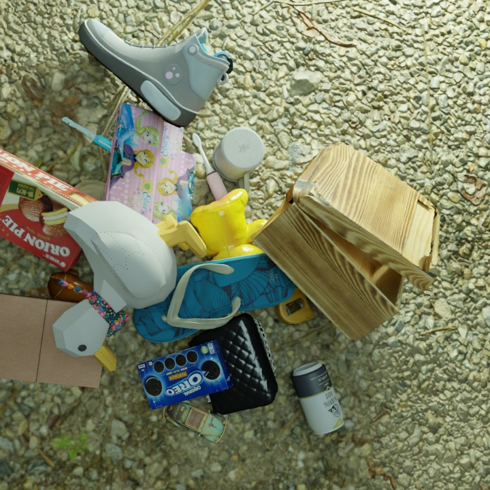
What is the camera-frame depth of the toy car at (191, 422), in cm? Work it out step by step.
Edge pixels: (164, 407), (223, 434)
Actual span parallel to the image plane ~ 11.0 cm
Span in pixels = sqrt((223 - 164)**2 + (434 - 407)**2) = 65 px
Focal length ~ 620 px
Depth = focal length * actual span / span in pixels = 620 * 11.0 / 65 = 104.9 cm
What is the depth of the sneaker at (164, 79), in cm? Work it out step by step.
Edge pixels: (85, 20), (195, 118)
Actual span parallel to the image plane ~ 24.9 cm
Span in pixels = sqrt((195 - 85)**2 + (118 - 20)**2) = 147 px
Depth = focal length * actual span / span in pixels = 620 * 24.9 / 147 = 105.0 cm
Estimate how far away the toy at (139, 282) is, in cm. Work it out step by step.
Edge pixels: (93, 201), (93, 355)
Actual span parallel to the image plane ~ 23.7 cm
Span in pixels = 355 - 201 = 154 px
Depth = focal length * actual span / span in pixels = 620 * 23.7 / 154 = 95.4 cm
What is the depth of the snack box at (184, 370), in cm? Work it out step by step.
Edge pixels: (143, 391), (226, 364)
Actual span parallel to the image plane ~ 14.3 cm
Span in pixels = sqrt((226 - 143)**2 + (391 - 364)**2) = 87 px
Depth = focal length * actual span / span in pixels = 620 * 14.3 / 87 = 101.9 cm
